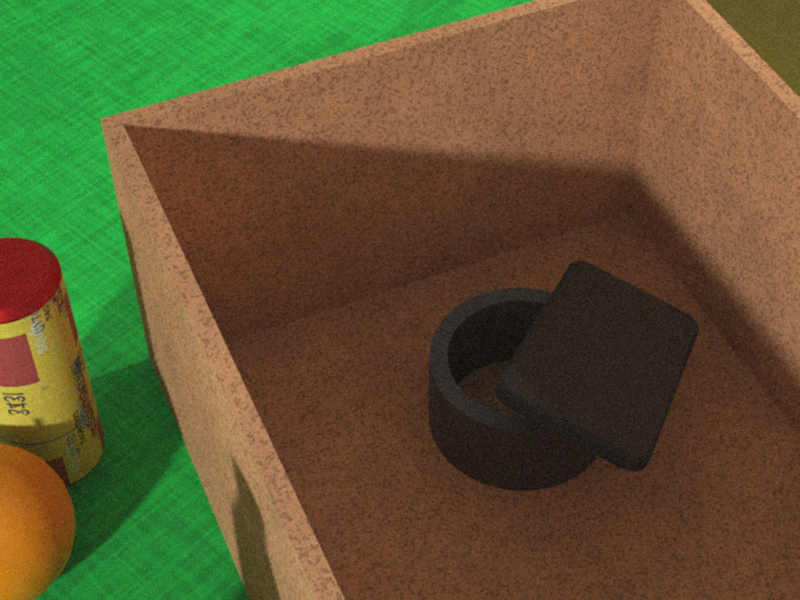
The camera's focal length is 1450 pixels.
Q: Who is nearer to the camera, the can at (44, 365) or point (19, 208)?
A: The can at (44, 365).
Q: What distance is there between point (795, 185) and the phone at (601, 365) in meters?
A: 0.124m.
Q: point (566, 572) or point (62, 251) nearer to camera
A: Point (566, 572).
